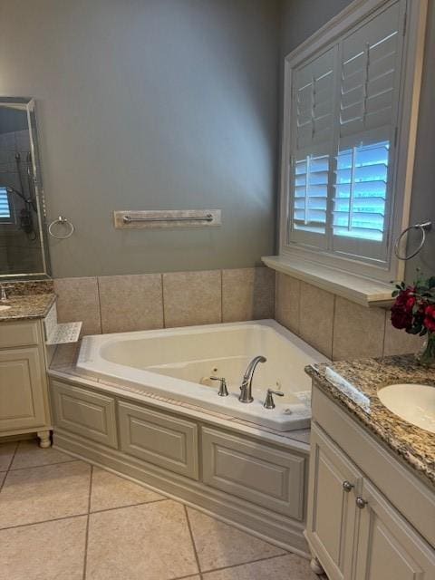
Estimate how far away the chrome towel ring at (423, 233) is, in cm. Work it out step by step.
Opposite edges: (425, 221), (405, 261)
True span ≈ 17.4 cm
Span in the image = √((425 − 405)² + (261 − 221)²) = 45 px
Focal length ≈ 420 px
Depth = focal length × true span / span in the image = 420 × 17.4 / 45 = 162.4 cm
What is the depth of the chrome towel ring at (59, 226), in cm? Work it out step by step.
Opposite edges: (47, 228), (74, 228)
True span ≈ 17.5 cm
Span in the image = 74 − 47 = 27 px
Depth = focal length × true span / span in the image = 420 × 17.5 / 27 = 272.2 cm
